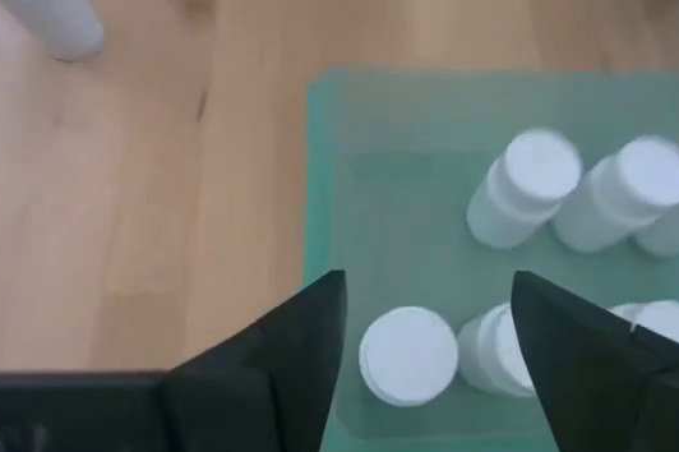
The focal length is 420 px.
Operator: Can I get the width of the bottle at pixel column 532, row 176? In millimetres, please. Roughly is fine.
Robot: 37 millimeters
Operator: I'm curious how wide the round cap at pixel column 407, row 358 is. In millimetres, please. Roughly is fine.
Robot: 36 millimeters
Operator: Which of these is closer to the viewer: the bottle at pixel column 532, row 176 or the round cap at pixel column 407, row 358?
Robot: The round cap
